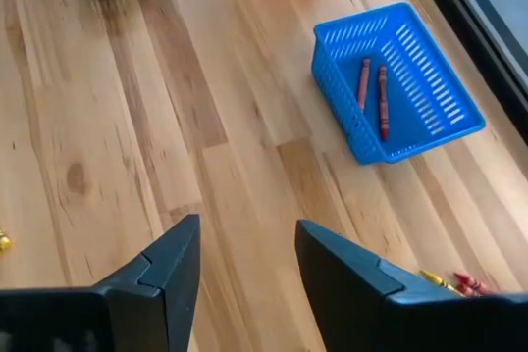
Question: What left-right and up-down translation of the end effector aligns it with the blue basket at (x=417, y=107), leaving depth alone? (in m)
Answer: right by 0.197 metres, up by 0.004 metres

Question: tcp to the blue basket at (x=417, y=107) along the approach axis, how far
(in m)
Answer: 0.256 metres

